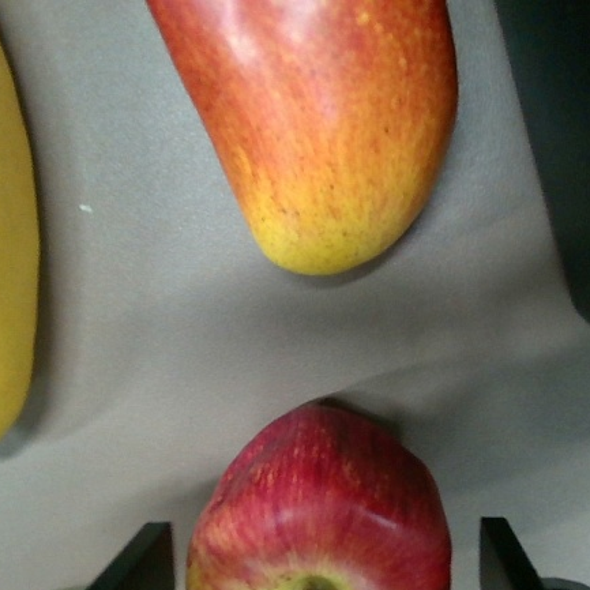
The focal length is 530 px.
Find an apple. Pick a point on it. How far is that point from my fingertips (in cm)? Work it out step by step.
Where the fingertips would meet: pixel (329, 532), depth ≈ 16.4 cm
Apple: pixel (320, 548), depth ≈ 11.6 cm
Ahead = object depth - fingertip depth = 11.6 - 16.4 = -4.8 cm
Right of the fingertips ≈ 0.1 cm
Down from the fingertips ≈ -1.5 cm
Total distance = √(ahead² + right² + down²) = √((-4.8)² + 0.1² + (-1.5)²) = 5.0 cm
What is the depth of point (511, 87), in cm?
14.7
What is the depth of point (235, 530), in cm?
11.8
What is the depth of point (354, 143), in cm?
10.6
